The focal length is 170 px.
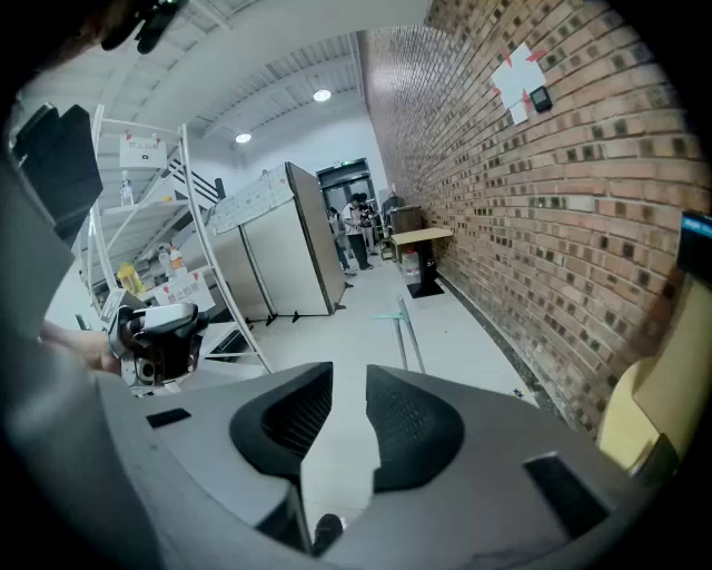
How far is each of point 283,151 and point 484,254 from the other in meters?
6.98

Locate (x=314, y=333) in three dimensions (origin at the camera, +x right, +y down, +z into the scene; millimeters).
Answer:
(-401, 557, 1783)

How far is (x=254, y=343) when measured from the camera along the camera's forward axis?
106.1cm

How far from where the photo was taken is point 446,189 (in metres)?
1.41

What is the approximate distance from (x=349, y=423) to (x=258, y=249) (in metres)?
2.06

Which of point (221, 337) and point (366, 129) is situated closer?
point (221, 337)

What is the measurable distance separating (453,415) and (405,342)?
143.1 cm

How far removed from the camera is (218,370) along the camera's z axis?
117.8 centimetres

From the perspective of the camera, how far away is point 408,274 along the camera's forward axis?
2.30 meters

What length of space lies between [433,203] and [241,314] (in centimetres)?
325.7

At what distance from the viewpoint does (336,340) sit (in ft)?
5.24

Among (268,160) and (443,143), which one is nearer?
(443,143)

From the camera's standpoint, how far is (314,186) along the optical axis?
2072 mm

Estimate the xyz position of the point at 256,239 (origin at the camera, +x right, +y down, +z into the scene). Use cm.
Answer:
(-118.3, -54.0, 191.3)

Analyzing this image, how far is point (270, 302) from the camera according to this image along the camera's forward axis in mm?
2288

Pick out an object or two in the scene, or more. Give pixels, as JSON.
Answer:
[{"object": "long teal handles", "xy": [408, 331]}]

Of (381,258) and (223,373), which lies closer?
(223,373)

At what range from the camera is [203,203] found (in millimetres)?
3172
